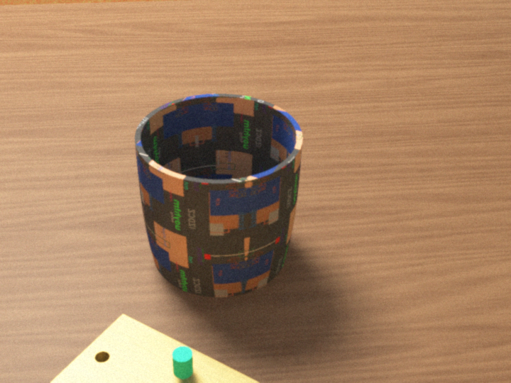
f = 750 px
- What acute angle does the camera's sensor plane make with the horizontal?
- 54 degrees.
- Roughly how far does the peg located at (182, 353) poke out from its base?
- 0.013m.
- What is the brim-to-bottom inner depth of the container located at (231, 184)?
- 0.084m.
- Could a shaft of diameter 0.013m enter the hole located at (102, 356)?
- No.
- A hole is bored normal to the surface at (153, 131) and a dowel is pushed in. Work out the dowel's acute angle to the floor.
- 0 degrees.
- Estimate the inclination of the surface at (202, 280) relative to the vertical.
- 7 degrees.
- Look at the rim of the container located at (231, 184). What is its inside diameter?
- 0.091m.
